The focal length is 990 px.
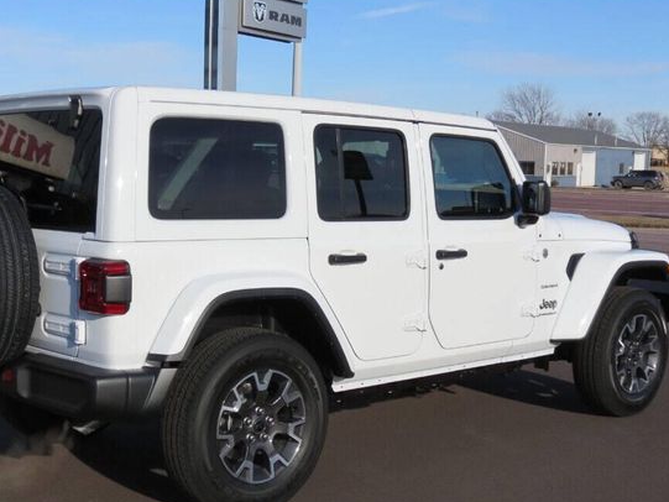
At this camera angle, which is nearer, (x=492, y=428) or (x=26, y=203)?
(x=26, y=203)

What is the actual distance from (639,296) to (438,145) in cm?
193

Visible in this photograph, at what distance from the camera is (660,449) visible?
233 inches

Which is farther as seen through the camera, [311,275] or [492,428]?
[492,428]

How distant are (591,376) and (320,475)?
2.06 meters

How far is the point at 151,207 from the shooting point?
4.32m

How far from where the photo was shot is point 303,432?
478 cm

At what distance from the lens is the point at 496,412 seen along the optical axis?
6.73 metres

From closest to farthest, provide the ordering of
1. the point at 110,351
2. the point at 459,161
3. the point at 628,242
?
the point at 110,351 → the point at 459,161 → the point at 628,242

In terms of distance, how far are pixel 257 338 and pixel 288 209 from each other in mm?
665

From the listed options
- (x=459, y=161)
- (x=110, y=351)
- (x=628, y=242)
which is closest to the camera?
(x=110, y=351)

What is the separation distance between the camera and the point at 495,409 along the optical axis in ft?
22.3

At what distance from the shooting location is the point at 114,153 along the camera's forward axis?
14.0ft

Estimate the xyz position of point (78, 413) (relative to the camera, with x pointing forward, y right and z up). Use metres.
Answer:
(4.24, -1.10, -0.70)

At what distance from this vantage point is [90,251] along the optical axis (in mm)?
4247

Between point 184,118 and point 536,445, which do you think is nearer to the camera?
point 184,118

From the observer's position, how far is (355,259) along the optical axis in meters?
5.00

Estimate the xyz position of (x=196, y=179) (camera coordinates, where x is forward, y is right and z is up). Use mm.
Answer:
(4544, -635, 326)

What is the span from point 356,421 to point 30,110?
2.90 metres

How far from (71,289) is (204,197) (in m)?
0.73

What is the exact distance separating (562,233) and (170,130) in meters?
2.87

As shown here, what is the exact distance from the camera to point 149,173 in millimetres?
4338

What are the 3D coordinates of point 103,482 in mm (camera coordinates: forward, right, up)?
(5076, -1195, -1198)
